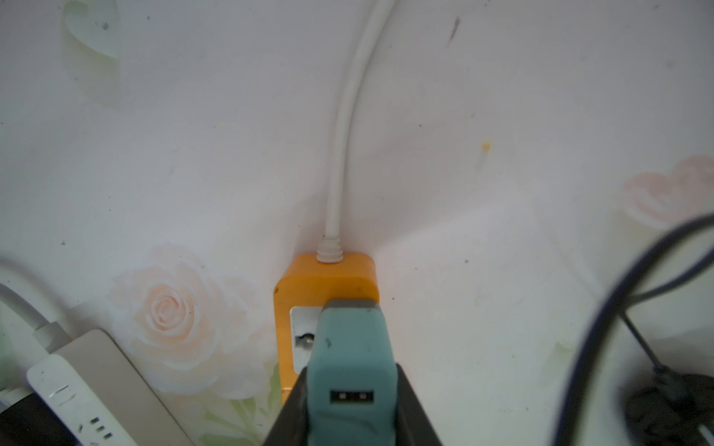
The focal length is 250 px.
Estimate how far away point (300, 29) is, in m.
0.124
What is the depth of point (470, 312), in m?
0.146
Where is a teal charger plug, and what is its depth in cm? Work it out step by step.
Position in the image: (353, 378)
Edge pixels: (306, 372), (397, 372)
Size in the image = 397 − 306 = 91 px
Real size ≈ 2.7 cm
Depth = focal length × real size / size in the image = 250 × 2.7 / 91 = 7.4 cm
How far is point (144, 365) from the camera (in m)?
0.186
